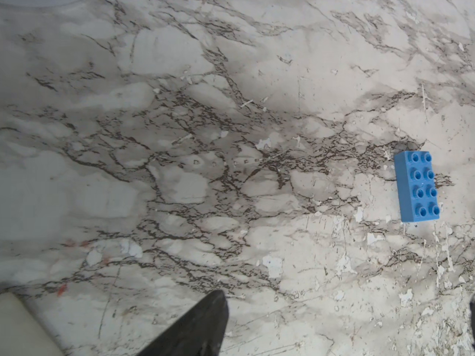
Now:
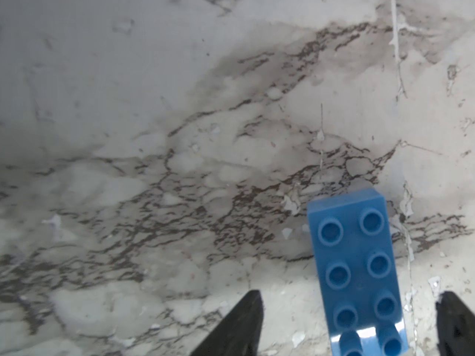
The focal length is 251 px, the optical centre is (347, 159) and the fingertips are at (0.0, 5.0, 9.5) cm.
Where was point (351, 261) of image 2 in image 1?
[421, 170]
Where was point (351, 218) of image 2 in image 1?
[421, 154]
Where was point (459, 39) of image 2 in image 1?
[444, 107]
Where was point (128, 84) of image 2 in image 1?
[332, 92]
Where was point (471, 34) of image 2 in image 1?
[448, 106]
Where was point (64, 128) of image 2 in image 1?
[307, 102]
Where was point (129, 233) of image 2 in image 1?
[325, 151]
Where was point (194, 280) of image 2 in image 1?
[348, 179]
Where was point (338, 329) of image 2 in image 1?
[417, 198]
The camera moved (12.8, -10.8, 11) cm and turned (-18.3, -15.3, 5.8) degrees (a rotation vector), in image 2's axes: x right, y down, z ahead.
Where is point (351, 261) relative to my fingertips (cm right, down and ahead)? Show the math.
In image 1: (421, 170)
Lens distortion: small
Corrected for the turn = (421, 170) rotated by (18.3, 15.3, -5.8) degrees = (505, 71)
Shift in y = 71 − 261 = -190 px
Pixels from centre = 71 − 159 = -88 px
Depth = (focal length × move down − pixels from centre × move ahead) ÷ shift = (251 × (-10.8) − (-88) × 11) ÷ (-190) = (-2710.8 − (-968)) ÷ (-190) = -1742.8 ÷ (-190) = 9.2 cm
Right of the camera ≈ 0.2 cm
Down from the camera ≈ 3.5 cm
From the fingertips = (right, down, depth) − fingertips = (0.2, 3.5, 9.2) − (0.0, 5.0, 9.5) = (0.2, -1.5, -0.3) cm
Would closing now pinch that exact spot? maybe
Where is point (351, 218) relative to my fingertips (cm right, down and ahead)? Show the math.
In image 1: (421, 154)
Lens distortion: small
Corrected for the turn = (421, 154) rotated by (18.3, 15.3, -5.8) degrees = (506, 50)
Shift in y = 50 − 218 = -168 px
Pixels from centre = 50 − 159 = -109 px
Depth = (focal length × move down − pixels from centre × move ahead) ÷ shift = (251 × (-10.8) − (-109) × 11) ÷ (-168) = (-2710.8 − (-1199)) ÷ (-168) = -1511.8 ÷ (-168) = 9.0 cm
Right of the camera = (x − centre x) × depth ÷ focal length = (351 − 347) × 9.0 ÷ 251 = 0.1 cm
Down from the camera = (y − centre y) × depth ÷ focal length = (218 − 159) × 9.0 ÷ 251 = 2.1 cm
From the fingertips = (right, down, depth) − fingertips = (0.1, 2.1, 9.0) − (0.0, 5.0, 9.5) = (0.1, -2.9, -0.5) cm
Would closing now pinch that exact spot? no
